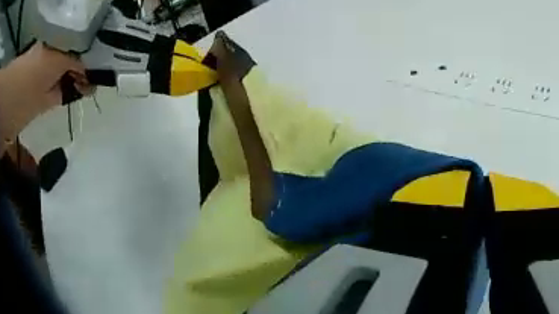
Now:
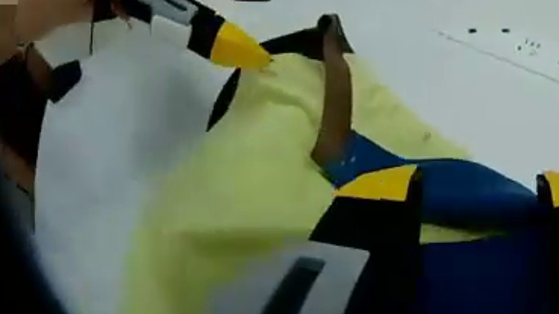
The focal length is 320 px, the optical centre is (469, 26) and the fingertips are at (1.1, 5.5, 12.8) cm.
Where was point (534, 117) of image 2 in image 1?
[475, 140]
